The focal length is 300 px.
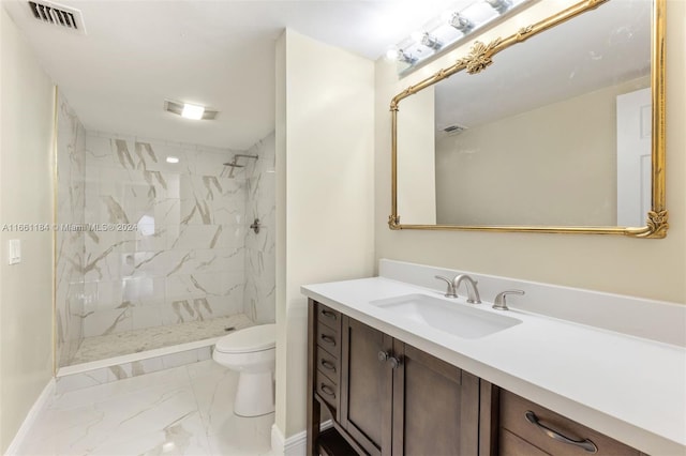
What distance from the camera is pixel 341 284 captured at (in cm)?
162

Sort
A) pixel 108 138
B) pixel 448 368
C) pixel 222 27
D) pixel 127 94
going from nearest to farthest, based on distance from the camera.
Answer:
pixel 448 368 < pixel 222 27 < pixel 127 94 < pixel 108 138

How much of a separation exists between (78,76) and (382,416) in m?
2.77

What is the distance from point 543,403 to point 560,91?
3.54 feet

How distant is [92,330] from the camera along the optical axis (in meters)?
3.17

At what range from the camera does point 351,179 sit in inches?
72.2

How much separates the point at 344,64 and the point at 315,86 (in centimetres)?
27

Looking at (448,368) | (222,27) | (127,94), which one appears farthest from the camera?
(127,94)

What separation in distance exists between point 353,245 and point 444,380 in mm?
1061

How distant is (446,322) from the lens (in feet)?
4.28

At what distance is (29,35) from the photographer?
5.27 ft

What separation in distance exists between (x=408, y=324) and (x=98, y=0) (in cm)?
197

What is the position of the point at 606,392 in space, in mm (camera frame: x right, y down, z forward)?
(529, 331, 594)

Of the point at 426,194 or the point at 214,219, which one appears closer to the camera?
the point at 426,194

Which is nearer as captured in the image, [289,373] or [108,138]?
[289,373]

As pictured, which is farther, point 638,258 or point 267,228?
point 267,228

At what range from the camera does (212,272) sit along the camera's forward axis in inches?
151

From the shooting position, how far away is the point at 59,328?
7.52 ft

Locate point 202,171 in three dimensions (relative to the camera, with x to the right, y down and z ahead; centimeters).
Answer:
(-179, -71, 375)

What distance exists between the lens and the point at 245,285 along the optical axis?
398 cm

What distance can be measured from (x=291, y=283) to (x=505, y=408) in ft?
3.68

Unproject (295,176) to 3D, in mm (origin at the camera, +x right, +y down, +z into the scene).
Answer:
(-260, -284, 1613)

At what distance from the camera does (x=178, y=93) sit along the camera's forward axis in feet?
7.52
